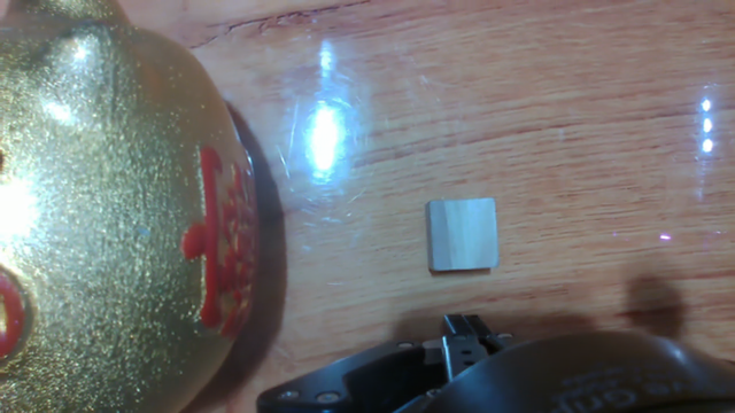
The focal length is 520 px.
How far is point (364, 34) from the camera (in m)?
0.252
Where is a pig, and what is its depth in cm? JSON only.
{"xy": [115, 194], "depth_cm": 13.9}
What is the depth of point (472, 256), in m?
0.218
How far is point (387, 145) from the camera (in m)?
0.250
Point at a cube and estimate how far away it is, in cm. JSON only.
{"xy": [463, 234], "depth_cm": 21.8}
